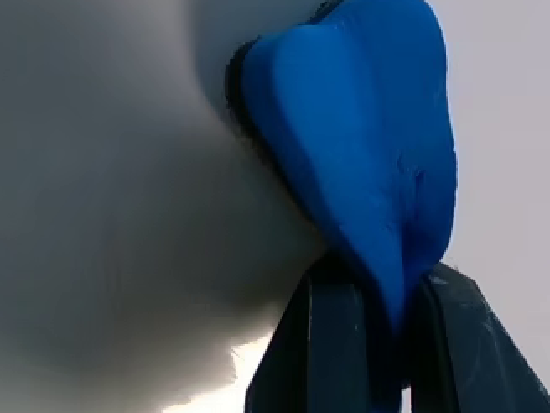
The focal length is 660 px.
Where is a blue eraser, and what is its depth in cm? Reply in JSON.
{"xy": [341, 91], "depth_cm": 10.0}
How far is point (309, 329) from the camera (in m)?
0.095
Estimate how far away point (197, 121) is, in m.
0.112
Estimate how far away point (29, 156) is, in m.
0.101
